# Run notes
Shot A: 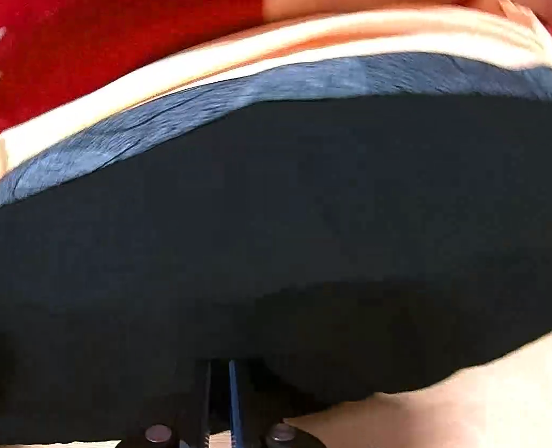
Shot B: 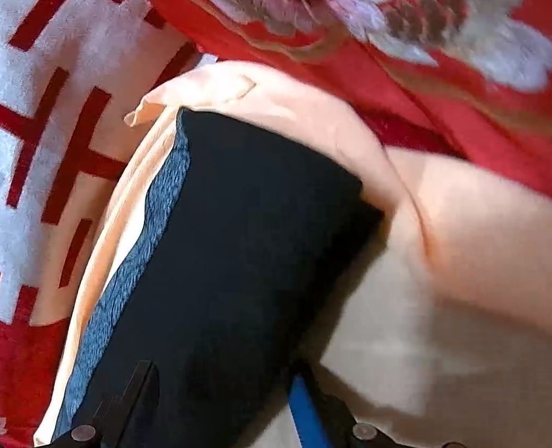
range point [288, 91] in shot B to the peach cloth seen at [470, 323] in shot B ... 134 millimeters
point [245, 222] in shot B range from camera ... 136 millimeters
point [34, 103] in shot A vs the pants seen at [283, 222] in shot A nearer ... The pants seen at [283, 222] in shot A
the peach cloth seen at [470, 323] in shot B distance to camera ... 79 millimeters
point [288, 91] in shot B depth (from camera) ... 162 millimeters
